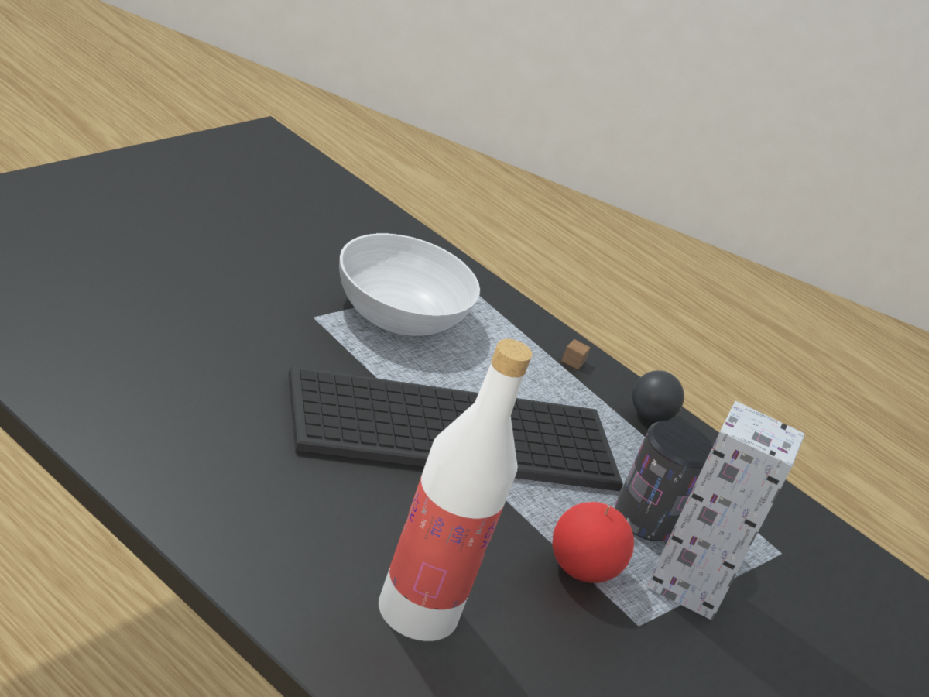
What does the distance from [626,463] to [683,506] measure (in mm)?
139

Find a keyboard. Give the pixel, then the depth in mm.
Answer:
(427, 410), 1608 mm

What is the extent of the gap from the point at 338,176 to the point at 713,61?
7.136 feet

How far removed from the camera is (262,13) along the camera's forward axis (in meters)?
4.26

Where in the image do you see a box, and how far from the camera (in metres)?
[725,509], 1.422 metres

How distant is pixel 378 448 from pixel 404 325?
0.674 ft

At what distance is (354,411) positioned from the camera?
1.57m

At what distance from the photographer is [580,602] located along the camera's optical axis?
1.45 metres

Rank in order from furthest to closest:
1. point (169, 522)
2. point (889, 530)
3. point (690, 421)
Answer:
point (889, 530)
point (690, 421)
point (169, 522)

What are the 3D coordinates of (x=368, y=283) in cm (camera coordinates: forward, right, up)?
(179.6, -11.5, 7.9)

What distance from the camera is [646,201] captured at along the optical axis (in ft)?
13.79

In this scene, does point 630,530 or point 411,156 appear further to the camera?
point 411,156

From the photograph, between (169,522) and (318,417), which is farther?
(318,417)

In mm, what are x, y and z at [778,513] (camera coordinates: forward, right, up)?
(1667, 351, -185)

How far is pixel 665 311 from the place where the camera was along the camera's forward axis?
3.82 metres

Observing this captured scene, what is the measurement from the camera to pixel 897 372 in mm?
3907

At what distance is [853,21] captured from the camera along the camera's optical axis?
3.81 meters

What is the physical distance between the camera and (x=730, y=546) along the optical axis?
1.44 meters

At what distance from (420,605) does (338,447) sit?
0.25 meters
